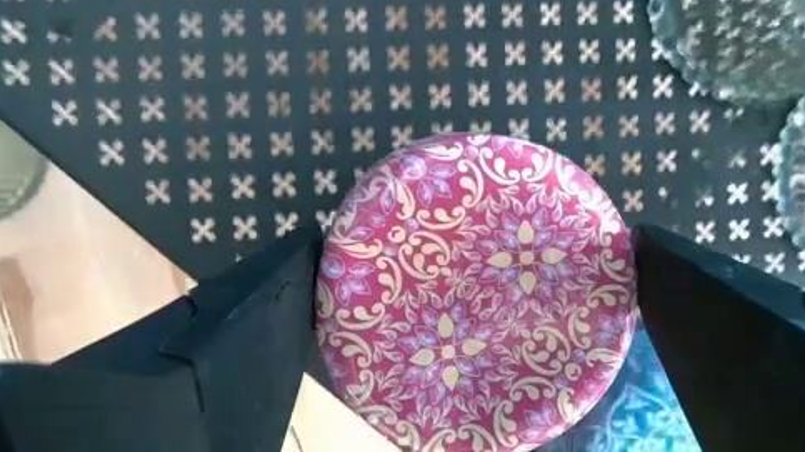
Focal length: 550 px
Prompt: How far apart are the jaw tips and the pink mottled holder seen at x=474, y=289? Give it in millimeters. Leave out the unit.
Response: 15

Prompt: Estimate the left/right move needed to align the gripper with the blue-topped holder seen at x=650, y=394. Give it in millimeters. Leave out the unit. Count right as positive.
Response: 38

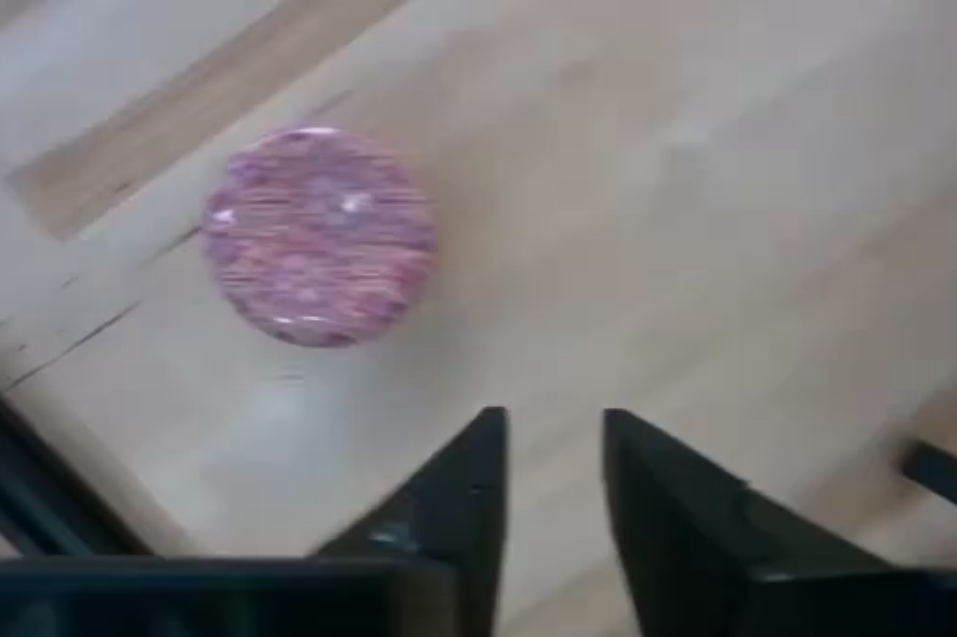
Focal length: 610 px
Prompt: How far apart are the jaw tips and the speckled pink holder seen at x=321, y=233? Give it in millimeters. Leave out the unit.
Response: 101

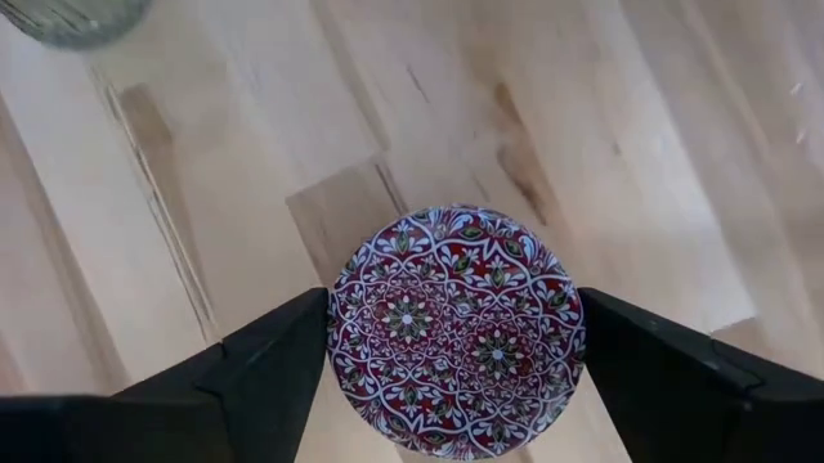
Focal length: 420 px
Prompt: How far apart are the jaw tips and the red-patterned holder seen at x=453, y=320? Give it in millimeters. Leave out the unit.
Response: 13

